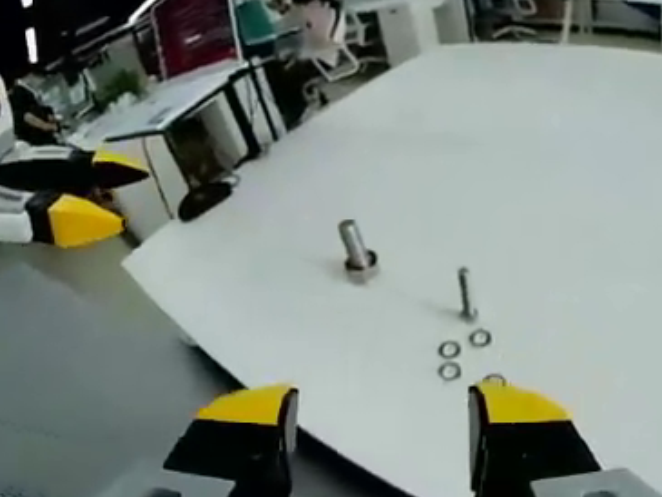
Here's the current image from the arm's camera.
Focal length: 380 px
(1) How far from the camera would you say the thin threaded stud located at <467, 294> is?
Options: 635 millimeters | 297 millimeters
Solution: 297 millimeters
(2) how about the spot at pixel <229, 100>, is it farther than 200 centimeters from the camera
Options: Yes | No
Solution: No
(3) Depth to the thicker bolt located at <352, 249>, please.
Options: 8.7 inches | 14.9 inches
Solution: 14.9 inches
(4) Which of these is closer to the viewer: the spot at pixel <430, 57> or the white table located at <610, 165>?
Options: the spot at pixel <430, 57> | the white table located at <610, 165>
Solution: the white table located at <610, 165>
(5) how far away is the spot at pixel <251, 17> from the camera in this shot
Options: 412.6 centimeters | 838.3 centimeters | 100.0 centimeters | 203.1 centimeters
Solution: 203.1 centimeters
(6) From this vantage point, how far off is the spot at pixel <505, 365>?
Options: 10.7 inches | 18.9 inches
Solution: 10.7 inches
